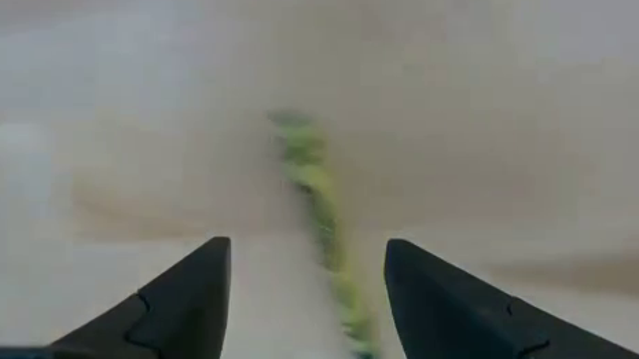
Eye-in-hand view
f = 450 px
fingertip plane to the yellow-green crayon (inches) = 1.3
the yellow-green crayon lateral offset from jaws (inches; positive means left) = -0.2
